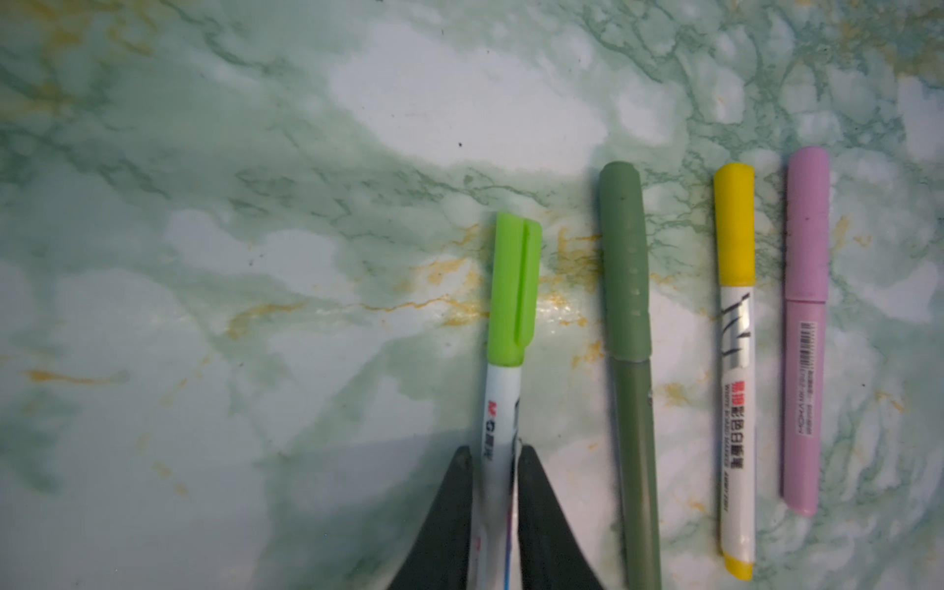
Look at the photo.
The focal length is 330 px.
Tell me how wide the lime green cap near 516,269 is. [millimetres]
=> roughly 13 mm
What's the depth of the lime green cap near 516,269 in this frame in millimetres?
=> The camera is 93 mm from the lime green cap near 516,269.
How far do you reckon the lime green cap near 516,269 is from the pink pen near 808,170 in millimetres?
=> I'd say 129 mm.
